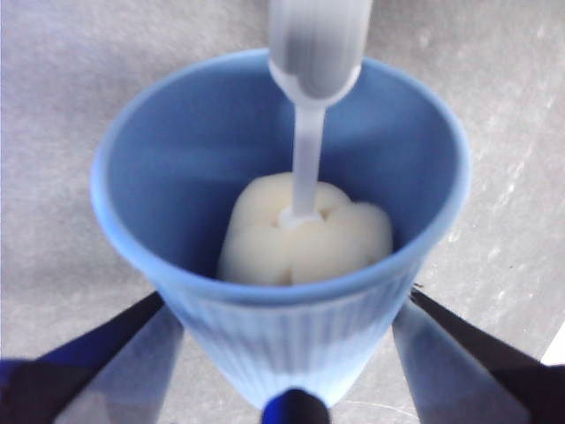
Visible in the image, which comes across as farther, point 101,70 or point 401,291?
point 101,70

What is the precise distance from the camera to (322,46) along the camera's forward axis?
77 mm

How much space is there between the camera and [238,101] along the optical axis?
11.3 centimetres

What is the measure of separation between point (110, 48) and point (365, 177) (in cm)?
10.4

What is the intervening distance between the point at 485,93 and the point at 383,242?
22.2 centimetres

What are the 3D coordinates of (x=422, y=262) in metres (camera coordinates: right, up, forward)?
(0.025, -0.010, 0.074)

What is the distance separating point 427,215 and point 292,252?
0.110 feet

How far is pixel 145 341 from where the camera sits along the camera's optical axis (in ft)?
0.32

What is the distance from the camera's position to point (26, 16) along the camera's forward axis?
12.9 centimetres

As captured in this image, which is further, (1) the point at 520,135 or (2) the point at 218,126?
(1) the point at 520,135

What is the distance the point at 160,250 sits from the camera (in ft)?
0.34

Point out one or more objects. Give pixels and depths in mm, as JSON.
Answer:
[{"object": "brush", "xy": [305, 231], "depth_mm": 105}]

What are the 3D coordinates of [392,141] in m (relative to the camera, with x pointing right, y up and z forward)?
(0.028, 0.019, 0.107)

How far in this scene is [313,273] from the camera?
0.314 ft

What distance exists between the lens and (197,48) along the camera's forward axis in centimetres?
16.2

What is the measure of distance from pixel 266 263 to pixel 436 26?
0.20 m

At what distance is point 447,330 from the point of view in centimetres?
9.6

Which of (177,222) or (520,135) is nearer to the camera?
(177,222)
